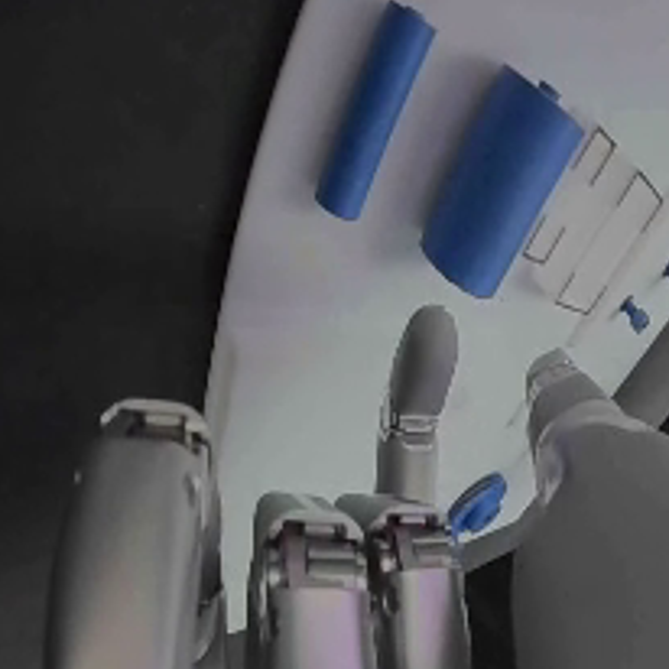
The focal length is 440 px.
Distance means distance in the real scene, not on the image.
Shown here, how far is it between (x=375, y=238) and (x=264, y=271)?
1.57 inches

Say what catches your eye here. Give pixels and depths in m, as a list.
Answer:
- cylinder (498,180): 0.129 m

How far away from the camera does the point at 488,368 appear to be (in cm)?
23.8

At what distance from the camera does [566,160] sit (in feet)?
0.413

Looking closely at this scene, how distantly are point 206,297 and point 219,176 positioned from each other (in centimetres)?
3.3

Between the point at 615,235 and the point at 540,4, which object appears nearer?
the point at 540,4

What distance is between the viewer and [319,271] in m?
0.156

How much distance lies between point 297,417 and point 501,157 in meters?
0.115

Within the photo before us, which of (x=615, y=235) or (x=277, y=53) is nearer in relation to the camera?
(x=277, y=53)

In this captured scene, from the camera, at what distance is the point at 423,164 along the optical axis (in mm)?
147

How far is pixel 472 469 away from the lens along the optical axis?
307 mm

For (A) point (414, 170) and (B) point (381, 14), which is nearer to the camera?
(B) point (381, 14)

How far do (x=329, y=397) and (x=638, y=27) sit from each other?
0.183 metres

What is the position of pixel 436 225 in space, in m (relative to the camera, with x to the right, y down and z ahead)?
(0.034, -0.030, 0.146)

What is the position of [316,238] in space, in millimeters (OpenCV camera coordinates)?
(-6, -25, 148)

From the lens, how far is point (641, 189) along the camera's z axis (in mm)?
169

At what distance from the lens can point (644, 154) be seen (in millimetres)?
184

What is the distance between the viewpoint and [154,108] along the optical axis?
0.109m
